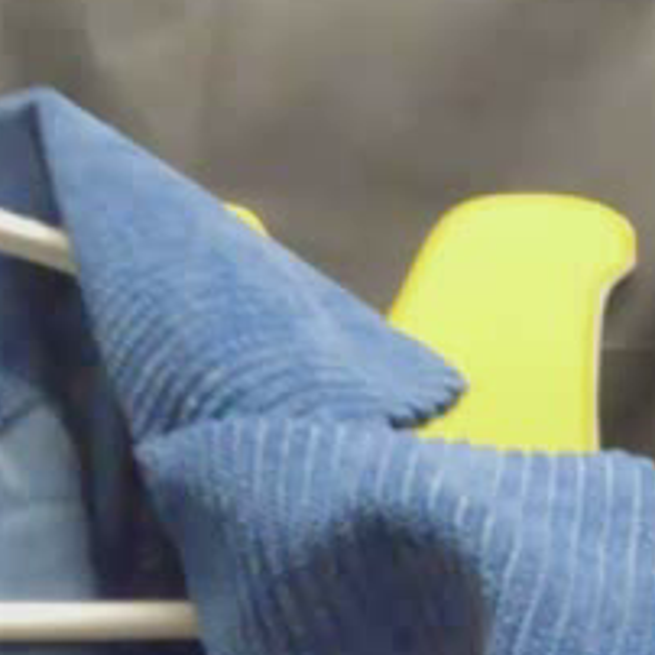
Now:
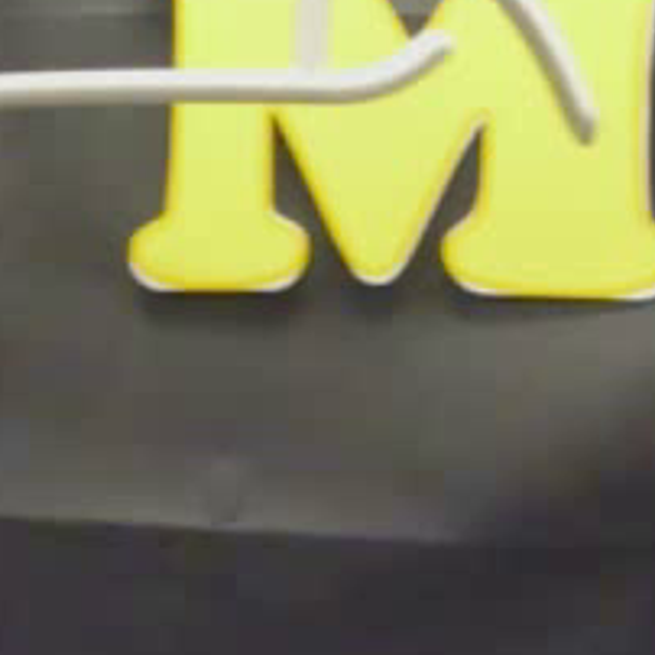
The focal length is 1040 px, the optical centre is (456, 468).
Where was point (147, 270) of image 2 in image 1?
hidden
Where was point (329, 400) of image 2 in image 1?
out of view
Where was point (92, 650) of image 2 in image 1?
out of view
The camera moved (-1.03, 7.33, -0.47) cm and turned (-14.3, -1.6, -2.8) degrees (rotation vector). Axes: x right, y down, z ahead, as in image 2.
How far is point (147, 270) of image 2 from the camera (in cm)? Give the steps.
In image 1: hidden, so can't triangulate
Estimated depth ~ 62.8 cm
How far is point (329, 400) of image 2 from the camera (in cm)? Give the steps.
In image 1: out of view, so can't triangulate
Estimated depth ~ 66.9 cm
